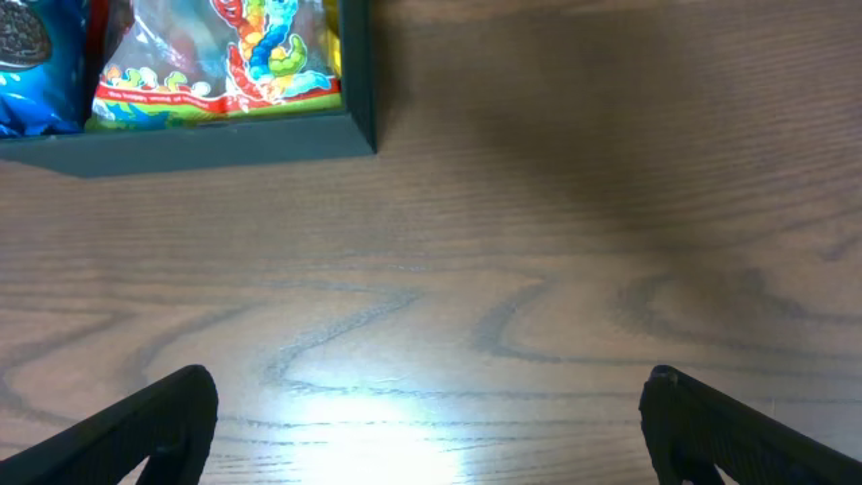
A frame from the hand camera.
10 centimetres forward along the gripper axis — would that still leave it short of the Haribo bag at pixel x=220, y=59? Yes or no?
Yes.

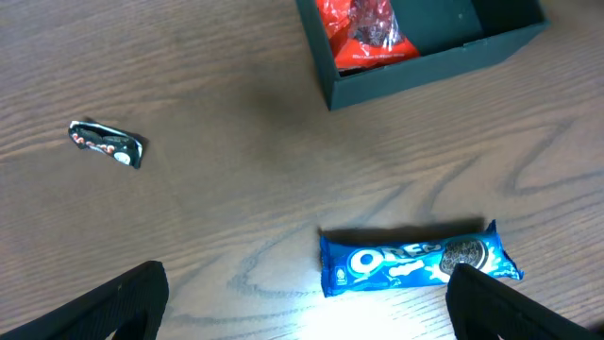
35 centimetres forward along the gripper axis — would that still leave it short of the Oreo packet at pixel x=389, y=265? Yes or no?
No.

